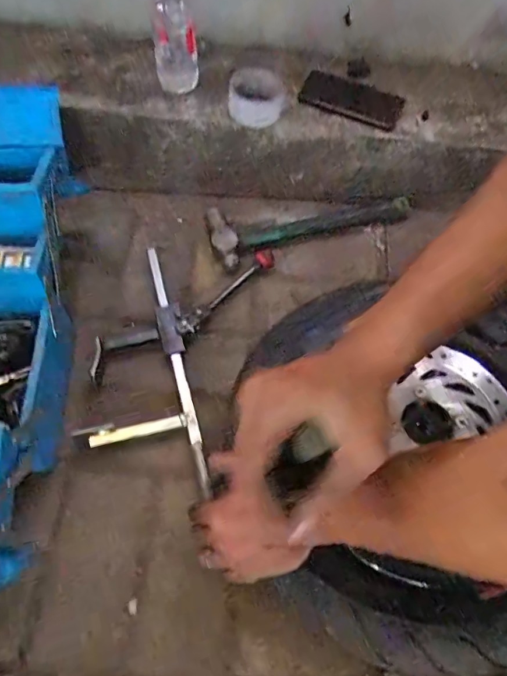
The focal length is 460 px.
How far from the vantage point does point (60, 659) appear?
46.1cm

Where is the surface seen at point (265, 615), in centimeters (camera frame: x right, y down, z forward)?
(1.2, 29.9, 49.4)

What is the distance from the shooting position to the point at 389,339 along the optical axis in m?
0.33

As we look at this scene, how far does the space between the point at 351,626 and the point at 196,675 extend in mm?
170

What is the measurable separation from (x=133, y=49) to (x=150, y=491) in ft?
2.21

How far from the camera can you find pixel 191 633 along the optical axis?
49.3 cm

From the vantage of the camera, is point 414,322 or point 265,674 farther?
point 265,674

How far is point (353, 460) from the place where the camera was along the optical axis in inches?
10.85

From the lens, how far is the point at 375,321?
335 mm

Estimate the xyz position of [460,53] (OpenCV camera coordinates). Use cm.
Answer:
(32.7, -45.0, 72.8)

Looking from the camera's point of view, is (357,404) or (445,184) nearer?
(357,404)

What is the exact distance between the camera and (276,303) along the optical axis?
729mm

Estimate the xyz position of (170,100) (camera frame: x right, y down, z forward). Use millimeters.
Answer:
(-130, -372, 711)

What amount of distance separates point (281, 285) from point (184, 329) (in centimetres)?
19.1

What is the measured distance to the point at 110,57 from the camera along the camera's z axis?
29.50 inches

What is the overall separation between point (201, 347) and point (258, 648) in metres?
0.36

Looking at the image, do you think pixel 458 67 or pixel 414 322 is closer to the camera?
pixel 414 322

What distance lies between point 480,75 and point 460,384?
0.52 meters

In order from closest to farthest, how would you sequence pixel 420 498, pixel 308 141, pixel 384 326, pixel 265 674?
pixel 420 498 < pixel 384 326 < pixel 265 674 < pixel 308 141

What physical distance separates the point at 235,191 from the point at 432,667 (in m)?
0.67

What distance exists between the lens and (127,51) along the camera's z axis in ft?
2.34

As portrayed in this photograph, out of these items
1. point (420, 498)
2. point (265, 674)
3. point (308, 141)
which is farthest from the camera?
point (308, 141)

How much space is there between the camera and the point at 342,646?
0.48 m
